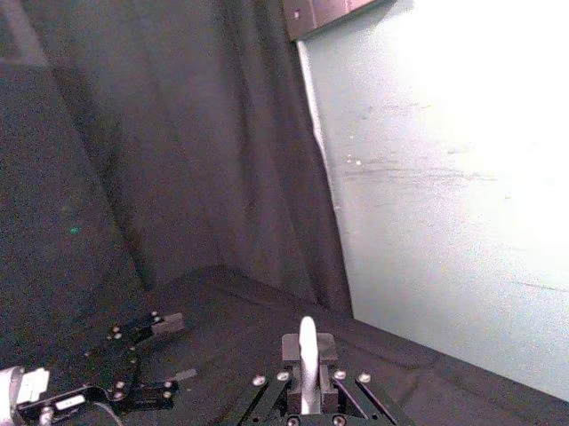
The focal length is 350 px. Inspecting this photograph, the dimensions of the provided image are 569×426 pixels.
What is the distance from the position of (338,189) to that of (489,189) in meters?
0.35

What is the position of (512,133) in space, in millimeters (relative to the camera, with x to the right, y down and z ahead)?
(367, -129, 556)

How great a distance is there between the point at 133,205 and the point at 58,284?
213mm

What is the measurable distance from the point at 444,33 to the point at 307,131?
1.139ft

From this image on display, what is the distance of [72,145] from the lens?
2.189 feet

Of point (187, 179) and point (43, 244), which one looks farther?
point (187, 179)

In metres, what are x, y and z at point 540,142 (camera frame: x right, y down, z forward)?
(0.394, -0.109, 0.533)

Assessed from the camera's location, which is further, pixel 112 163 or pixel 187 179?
pixel 187 179

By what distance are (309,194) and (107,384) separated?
24.67 inches

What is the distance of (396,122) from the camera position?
0.70 metres

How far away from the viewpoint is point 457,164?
25.07 inches

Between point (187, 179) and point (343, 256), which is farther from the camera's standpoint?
point (343, 256)

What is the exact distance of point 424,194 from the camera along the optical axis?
706mm

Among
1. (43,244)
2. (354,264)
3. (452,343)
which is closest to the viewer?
(43,244)

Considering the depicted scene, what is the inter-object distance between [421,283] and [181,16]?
2.531ft

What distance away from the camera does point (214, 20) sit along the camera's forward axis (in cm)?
74.6

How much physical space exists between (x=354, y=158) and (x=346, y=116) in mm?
96

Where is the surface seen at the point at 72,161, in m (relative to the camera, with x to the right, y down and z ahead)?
(-0.409, -0.102, 0.672)

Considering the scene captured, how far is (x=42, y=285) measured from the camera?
2.232ft

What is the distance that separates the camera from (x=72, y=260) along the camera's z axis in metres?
0.70

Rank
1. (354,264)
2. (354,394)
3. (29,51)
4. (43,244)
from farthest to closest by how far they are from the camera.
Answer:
(354,264)
(43,244)
(29,51)
(354,394)

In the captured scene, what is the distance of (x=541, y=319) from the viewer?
0.62 meters

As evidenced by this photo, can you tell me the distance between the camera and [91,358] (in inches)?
13.53
